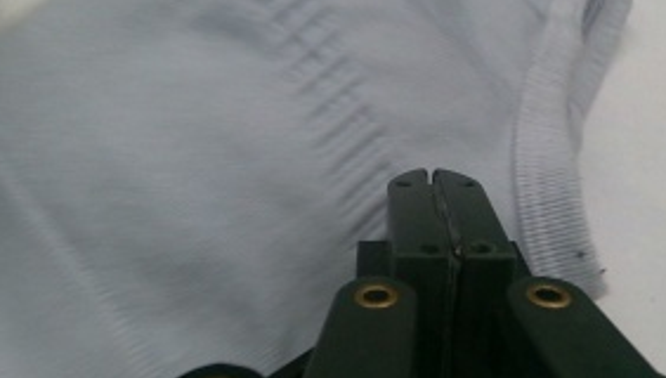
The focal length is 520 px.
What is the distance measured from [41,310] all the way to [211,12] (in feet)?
0.203

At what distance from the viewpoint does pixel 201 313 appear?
0.089 metres

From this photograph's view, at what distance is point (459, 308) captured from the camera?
76mm

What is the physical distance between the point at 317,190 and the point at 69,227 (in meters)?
0.043

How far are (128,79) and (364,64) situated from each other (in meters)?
0.046

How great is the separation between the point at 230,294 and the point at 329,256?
0.018 m

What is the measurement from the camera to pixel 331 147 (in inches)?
3.77

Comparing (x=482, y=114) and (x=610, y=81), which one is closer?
(x=482, y=114)

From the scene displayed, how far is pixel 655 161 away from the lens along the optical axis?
186 mm

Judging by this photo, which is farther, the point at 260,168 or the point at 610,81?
the point at 610,81

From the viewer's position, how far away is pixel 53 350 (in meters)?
0.091

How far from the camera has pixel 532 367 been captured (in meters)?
0.059

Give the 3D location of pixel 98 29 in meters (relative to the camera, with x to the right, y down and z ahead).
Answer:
(-0.044, -0.031, 0.102)

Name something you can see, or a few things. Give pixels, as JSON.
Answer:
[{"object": "ribbed band", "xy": [546, 133]}]

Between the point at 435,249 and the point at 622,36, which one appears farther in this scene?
the point at 622,36

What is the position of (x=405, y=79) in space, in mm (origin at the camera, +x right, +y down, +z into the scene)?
(15, -23, 106)

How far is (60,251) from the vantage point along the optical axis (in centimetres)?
9.3

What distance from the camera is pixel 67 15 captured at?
0.103 m
